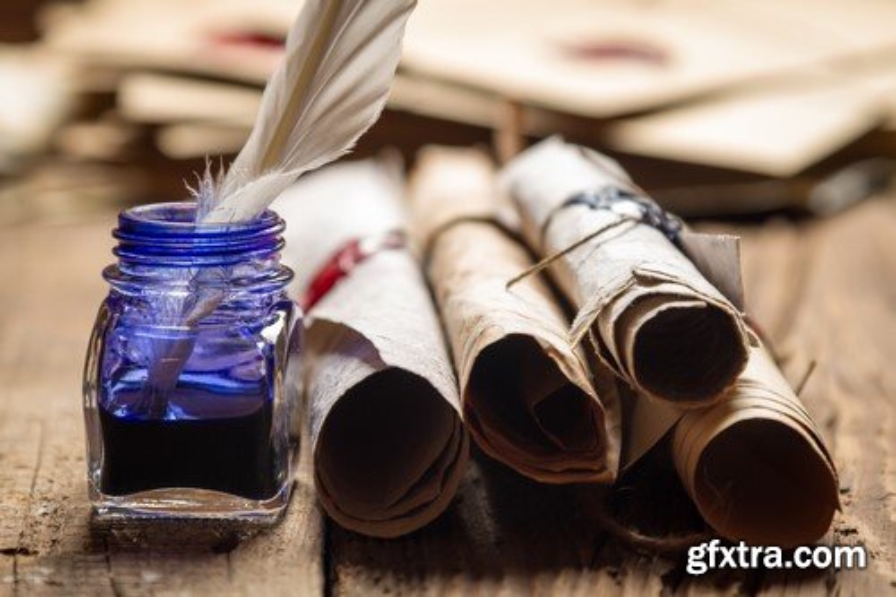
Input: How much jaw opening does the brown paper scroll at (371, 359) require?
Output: Probably around 3.1cm.
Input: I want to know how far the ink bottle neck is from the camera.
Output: I'd estimate 46.4cm.
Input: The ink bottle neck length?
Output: Looks like 3.4cm.
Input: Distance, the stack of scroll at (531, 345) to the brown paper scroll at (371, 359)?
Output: About 3.5cm apart.
